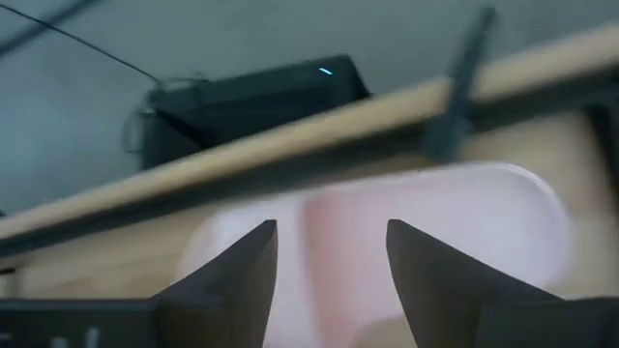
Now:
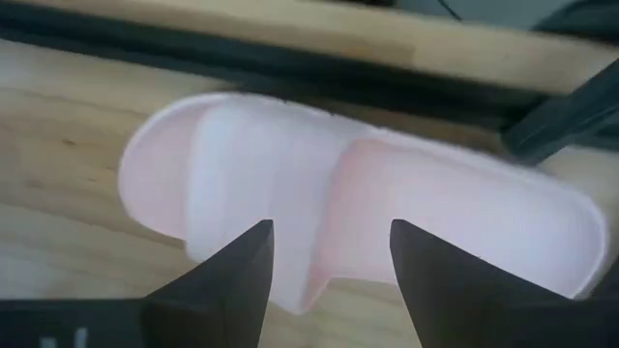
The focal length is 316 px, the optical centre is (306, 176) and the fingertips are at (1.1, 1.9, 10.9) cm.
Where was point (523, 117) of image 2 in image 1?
[420, 135]
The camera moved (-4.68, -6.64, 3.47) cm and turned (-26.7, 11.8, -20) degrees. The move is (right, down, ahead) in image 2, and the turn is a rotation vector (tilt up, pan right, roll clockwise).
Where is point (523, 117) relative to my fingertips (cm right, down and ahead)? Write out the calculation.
In image 1: (420, 135)
Lens distortion: small
With the camera's turn undone = (420, 135) rotated by (26.7, -11.8, 20) degrees = (397, 12)
Shift in x = 397 - 523 = -126 px
Pixels from centre = 397 - 306 = 91 px
Depth = (focal length × move right - pixels from centre × move ahead) / shift = (316 × (-4.68) - 91 × 3.47) / (-126) = (-1478.88 - 315.77) / (-126) = -1794.65 / (-126) = 14.2 cm
Right of the camera ≈ 9.9 cm
Down from the camera ≈ -2.7 cm
From the fingertips = (right, down, depth) - fingertips = (9.9, -2.7, 14.2) - (1.1, 1.9, 10.9) = (8.8, -4.6, 3.3) cm
Between the fingers? no
